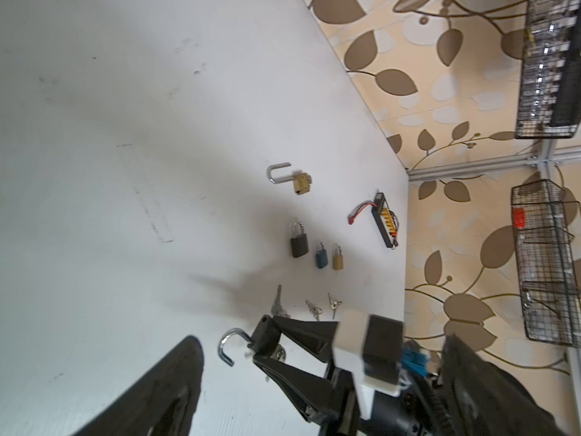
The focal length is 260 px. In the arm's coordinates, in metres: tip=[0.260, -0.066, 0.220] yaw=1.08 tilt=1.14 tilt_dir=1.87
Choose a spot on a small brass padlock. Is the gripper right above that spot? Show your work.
Small brass padlock: at (338, 252)
Where the gripper would land: (96, 308)
Error right in the picture: about 0.366 m
Error up in the picture: about 0.056 m
Picture right, in the arm's axes = (cos(yaw), sin(yaw)) = (cos(1.08), sin(1.08)) = (0.471, 0.882)
Picture up, in the arm's axes = (-sin(yaw), cos(yaw)) = (-0.882, 0.471)
Move = error right * picture right + error up * picture up = 0.366 * (0.471, 0.882) + 0.056 * (-0.882, 0.471) = (0.123, 0.349) m
Target = tip + move = (0.260, -0.066) + (0.123, 0.349) = (0.383, 0.283) m
Distance to move = sqrt(0.123^2 + 0.349^2) = 0.370 m
Lined up (within 0.02 m)? 0.370 >= 0.02, so no
